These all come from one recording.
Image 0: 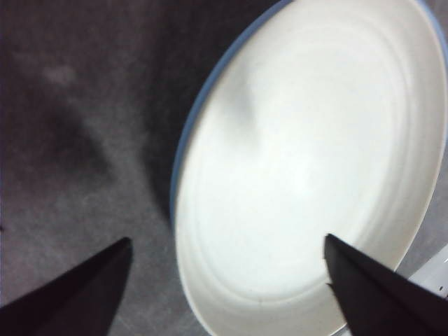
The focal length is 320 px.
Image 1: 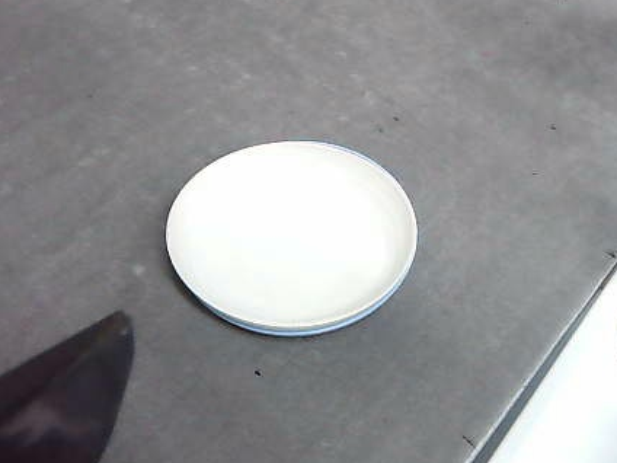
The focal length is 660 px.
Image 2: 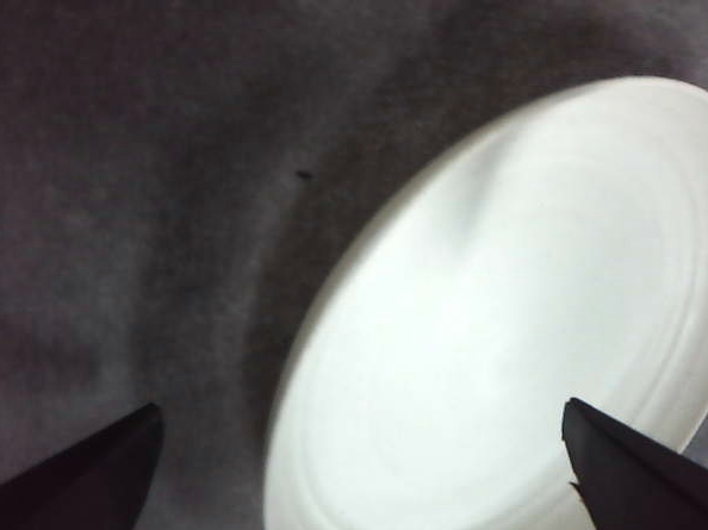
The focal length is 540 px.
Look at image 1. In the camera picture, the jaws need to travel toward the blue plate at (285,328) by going down.
